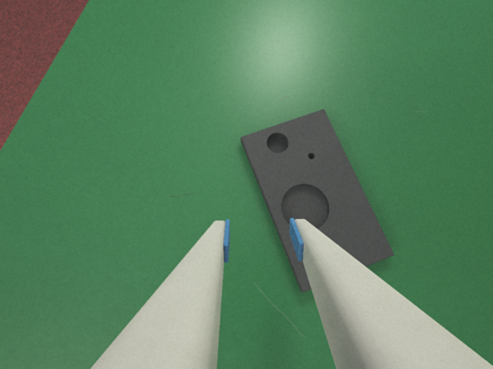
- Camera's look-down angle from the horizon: 75°
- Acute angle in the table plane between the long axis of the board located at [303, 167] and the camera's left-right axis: 69°
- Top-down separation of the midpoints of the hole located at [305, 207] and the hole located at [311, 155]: 1.4 inches
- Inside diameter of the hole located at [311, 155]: 0.2 inches
